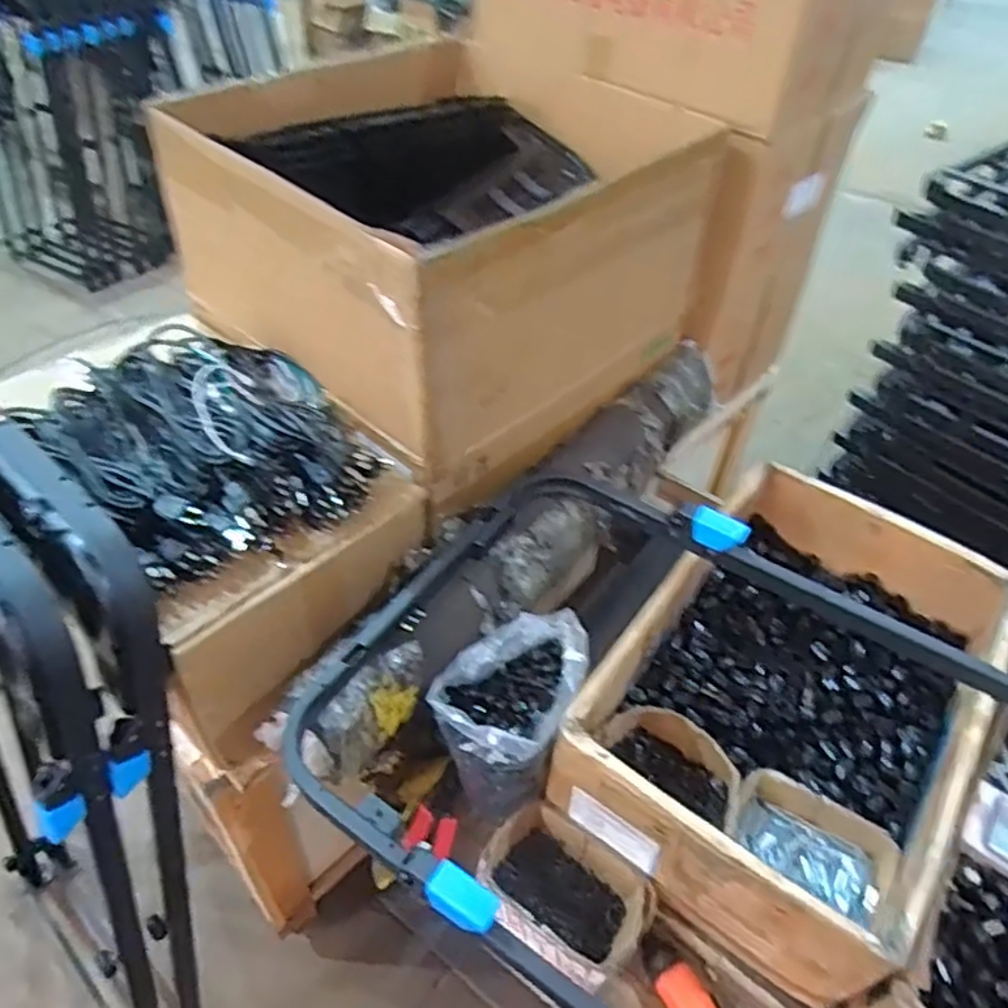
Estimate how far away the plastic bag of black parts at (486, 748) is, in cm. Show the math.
Edges: (441, 737), (589, 644)
True size ~ 19.8 cm
Apparent size = sqrt((589 - 441)**2 + (737 - 644)**2) = 175 px
Focal length ~ 760 px
Distance = focal length * true size / apparent size = 760 * 19.8 / 175 = 86.0 cm
